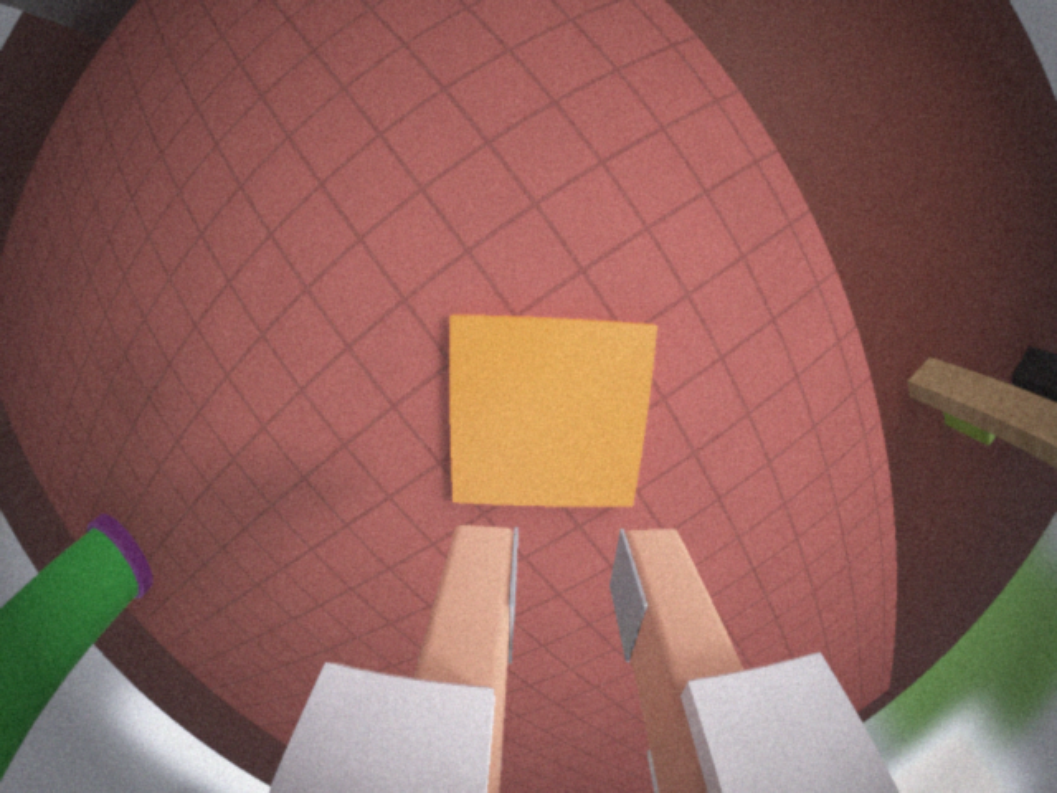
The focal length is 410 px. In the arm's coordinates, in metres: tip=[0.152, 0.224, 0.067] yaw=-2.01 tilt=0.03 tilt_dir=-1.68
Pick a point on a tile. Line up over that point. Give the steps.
Tile: at (547, 408)
Going straight down, the gripper lands at: (541, 402)
Error right in the image: about 0.003 m
Error up in the image: about -0.003 m
Image right, in the arm's axes = (cos(yaw), sin(yaw)) = (cos(-2.01), sin(-2.01)) = (-0.425, -0.905)
Image up, in the arm's axes = (-sin(yaw), cos(yaw)) = (0.905, -0.425)
Move = error right * image right + error up * image up = 0.003 * (-0.425, -0.905) + (-0.003) * (0.905, -0.425) = (-0.004, -0.001) m
Goal = tip + move = (0.152, 0.224) + (-0.004, -0.001) = (0.148, 0.223) m
Length of the move = sqrt((-0.004)^2 + (-0.001)^2) = 0.004 m
Lined up already (within 0.02 m)? 0.004 < 0.02, so yes
